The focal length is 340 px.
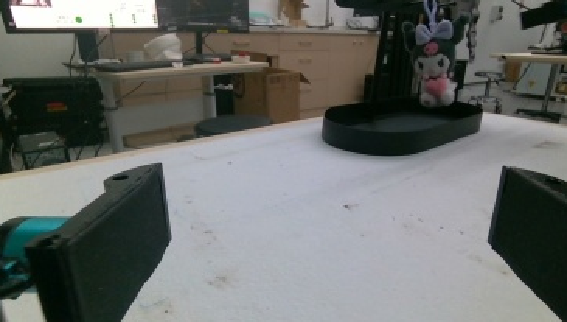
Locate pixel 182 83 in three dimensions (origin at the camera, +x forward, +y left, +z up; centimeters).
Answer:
(212.3, 62.8, 48.5)

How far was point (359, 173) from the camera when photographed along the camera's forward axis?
35.4cm

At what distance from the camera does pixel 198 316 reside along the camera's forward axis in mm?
177

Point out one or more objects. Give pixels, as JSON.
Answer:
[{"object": "black oval tray", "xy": [401, 129]}]

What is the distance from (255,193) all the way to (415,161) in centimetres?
19.9

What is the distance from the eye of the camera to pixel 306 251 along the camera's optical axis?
229mm

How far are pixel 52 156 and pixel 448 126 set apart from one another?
1588mm

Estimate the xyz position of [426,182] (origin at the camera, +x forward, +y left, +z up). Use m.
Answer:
(0.331, -0.142, -0.022)

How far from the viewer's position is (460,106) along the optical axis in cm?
57.3

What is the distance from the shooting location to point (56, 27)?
55.96 inches

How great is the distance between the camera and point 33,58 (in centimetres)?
258.3

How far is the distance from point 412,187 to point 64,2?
1646 millimetres

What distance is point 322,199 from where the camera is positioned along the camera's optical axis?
299mm

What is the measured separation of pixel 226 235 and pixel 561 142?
49.1 cm

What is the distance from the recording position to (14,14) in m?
1.321

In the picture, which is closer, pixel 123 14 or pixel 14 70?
pixel 123 14

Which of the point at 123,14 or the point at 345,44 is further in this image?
the point at 345,44

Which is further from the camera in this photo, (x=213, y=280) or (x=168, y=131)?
(x=168, y=131)
